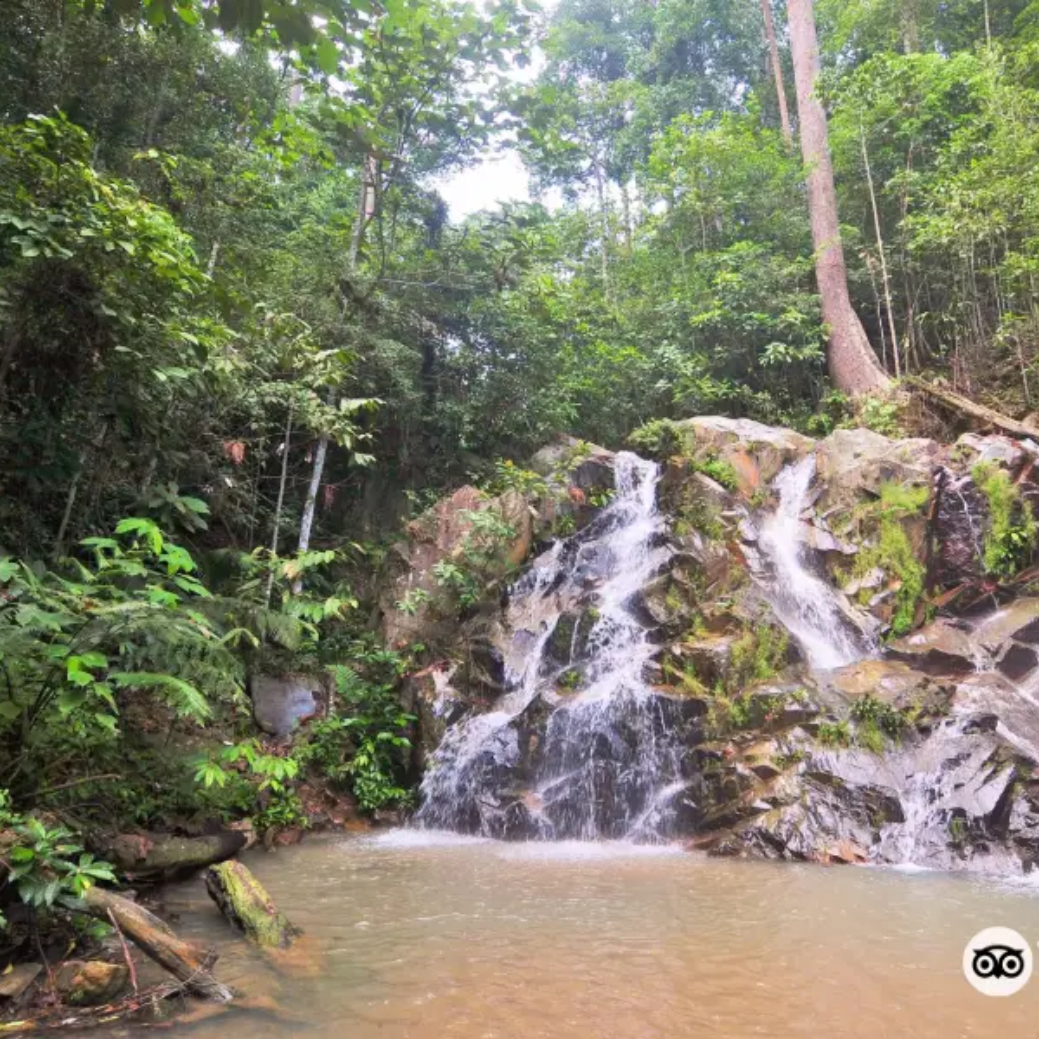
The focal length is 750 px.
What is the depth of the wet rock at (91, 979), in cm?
338.1
